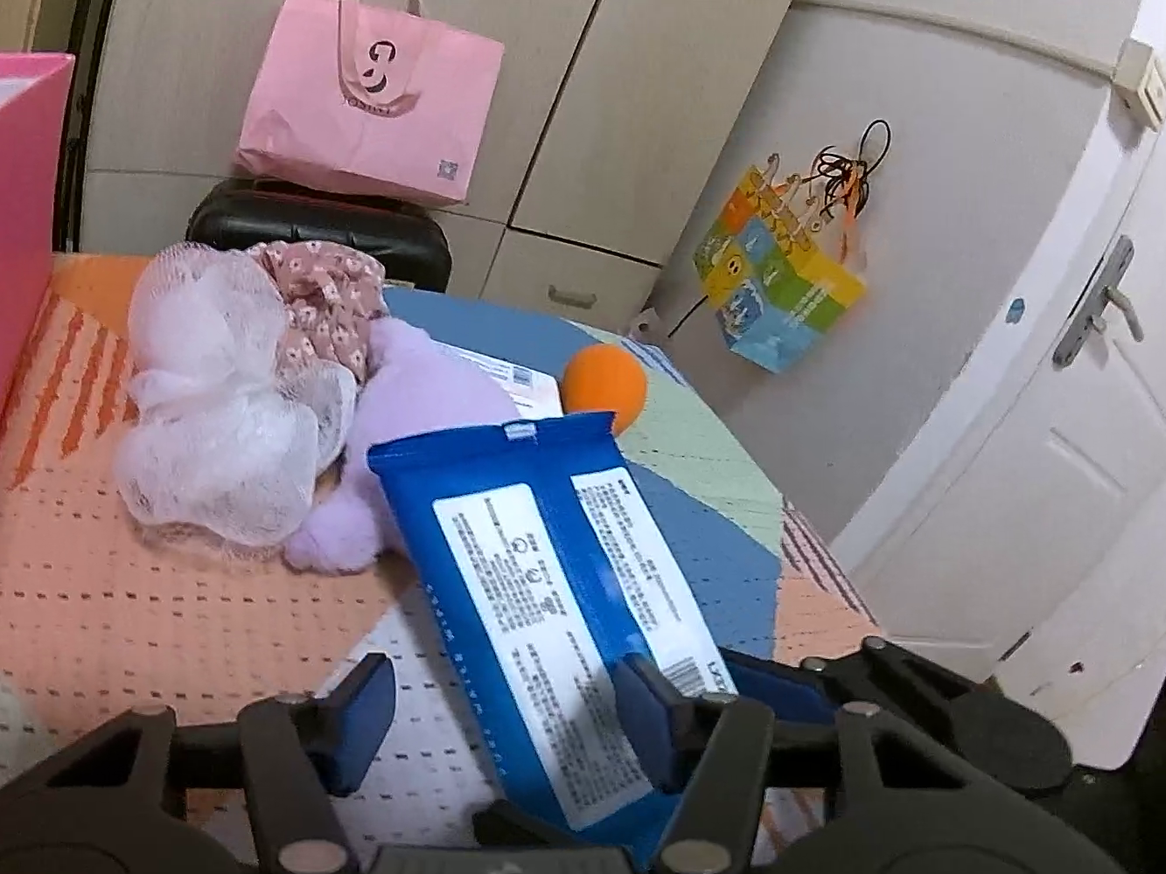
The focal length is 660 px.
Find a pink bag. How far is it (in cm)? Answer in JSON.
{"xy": [364, 101], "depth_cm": 70.0}
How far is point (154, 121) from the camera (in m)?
0.71
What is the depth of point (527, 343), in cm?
35.3
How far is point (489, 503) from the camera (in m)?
0.17
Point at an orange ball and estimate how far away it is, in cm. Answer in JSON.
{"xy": [603, 378], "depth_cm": 28.0}
